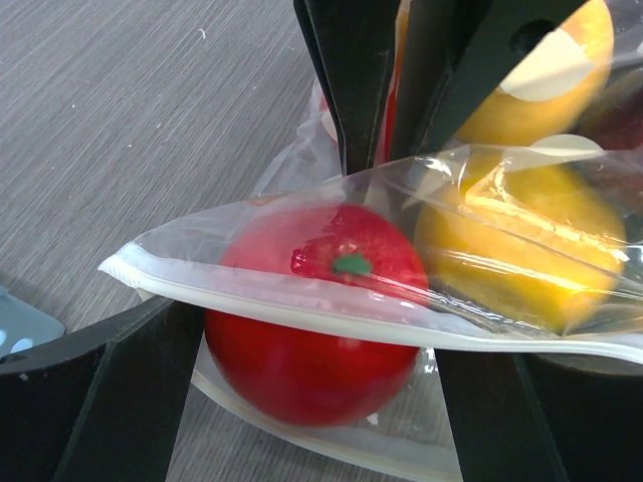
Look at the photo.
fingertips to the glossy red fake fruit @ (308, 379) under 0.03 m? Answer: no
